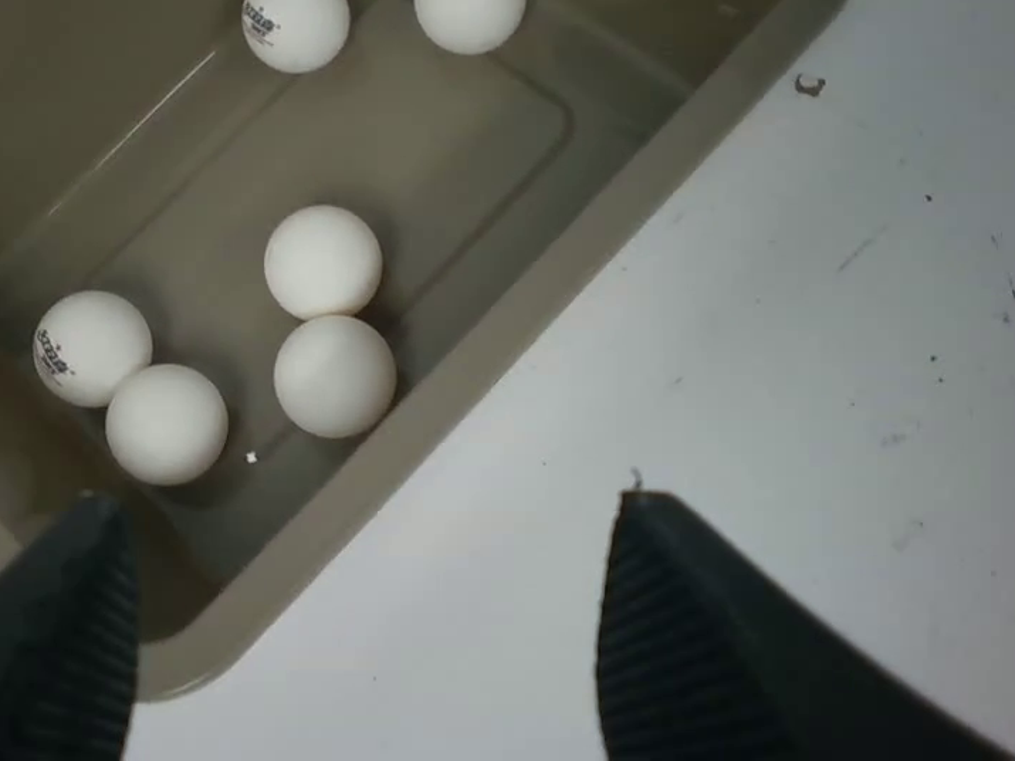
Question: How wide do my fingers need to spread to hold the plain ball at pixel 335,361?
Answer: 3.9 centimetres

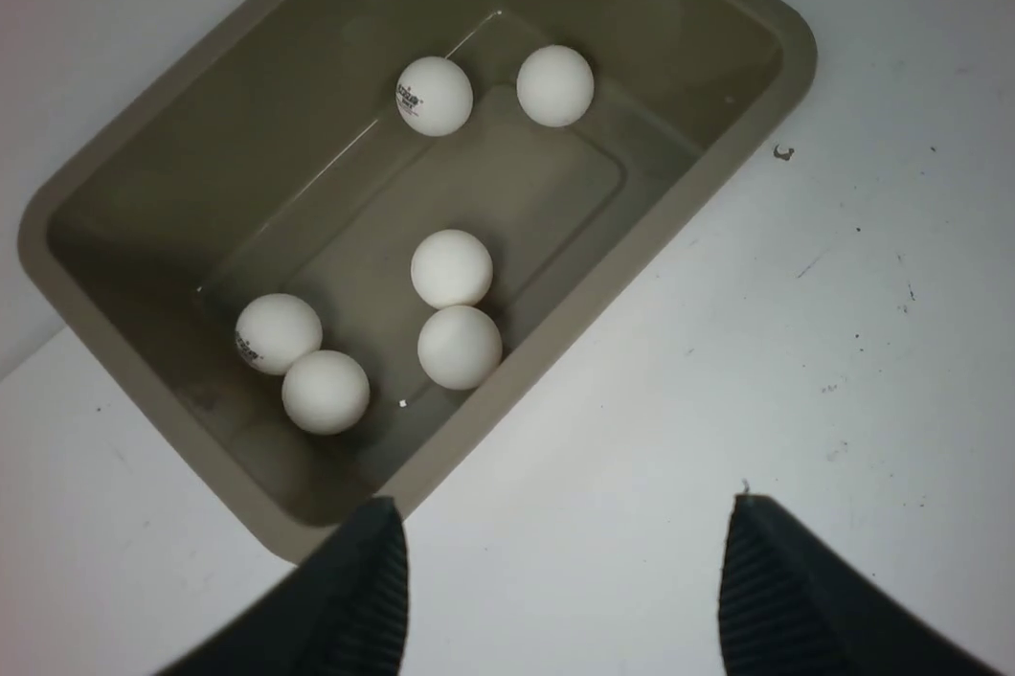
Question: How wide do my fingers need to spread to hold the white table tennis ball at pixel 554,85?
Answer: 4.1 centimetres

